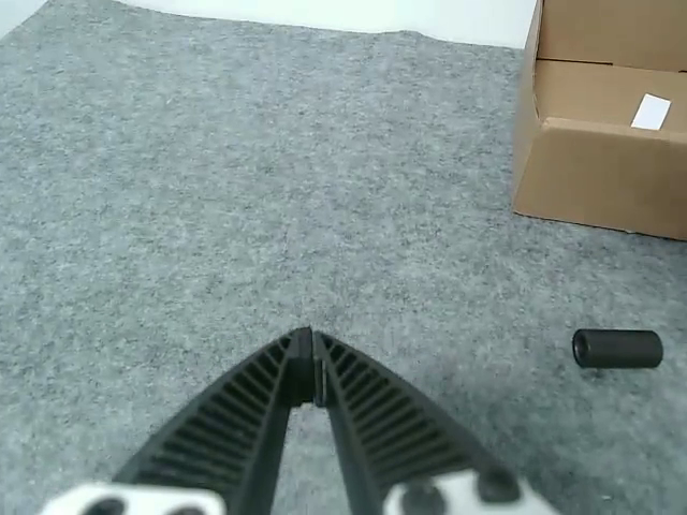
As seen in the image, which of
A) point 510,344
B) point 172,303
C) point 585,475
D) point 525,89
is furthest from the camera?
point 525,89

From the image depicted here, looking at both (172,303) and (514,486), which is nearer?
(514,486)

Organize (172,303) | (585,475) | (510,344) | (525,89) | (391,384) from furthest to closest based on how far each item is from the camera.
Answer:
(525,89)
(172,303)
(510,344)
(585,475)
(391,384)

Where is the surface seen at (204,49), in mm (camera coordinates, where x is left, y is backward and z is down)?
(122, -432, -185)

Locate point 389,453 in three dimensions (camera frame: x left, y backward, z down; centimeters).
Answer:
(-0.8, -8.6, 3.5)

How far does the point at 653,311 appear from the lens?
0.253 meters

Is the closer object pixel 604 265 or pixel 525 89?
pixel 604 265

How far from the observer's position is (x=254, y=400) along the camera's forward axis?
0.330ft

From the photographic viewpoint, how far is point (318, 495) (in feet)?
0.672

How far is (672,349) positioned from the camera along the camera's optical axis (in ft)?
0.785

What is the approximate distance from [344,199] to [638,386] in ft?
0.618

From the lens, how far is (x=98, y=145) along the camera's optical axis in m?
0.354

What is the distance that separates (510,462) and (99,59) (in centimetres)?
44.7

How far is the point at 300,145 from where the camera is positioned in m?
0.345

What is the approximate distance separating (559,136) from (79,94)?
364 mm

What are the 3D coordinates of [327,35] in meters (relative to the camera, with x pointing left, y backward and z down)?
(0.013, -0.439, -0.201)

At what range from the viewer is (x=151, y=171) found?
334mm

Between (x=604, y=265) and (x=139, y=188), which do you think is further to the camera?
(x=139, y=188)

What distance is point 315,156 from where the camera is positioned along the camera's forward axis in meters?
0.337

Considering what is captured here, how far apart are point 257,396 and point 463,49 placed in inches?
15.48

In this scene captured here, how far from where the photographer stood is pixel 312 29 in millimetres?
447

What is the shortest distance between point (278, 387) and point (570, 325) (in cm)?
19.3

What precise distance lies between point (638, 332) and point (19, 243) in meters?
0.349
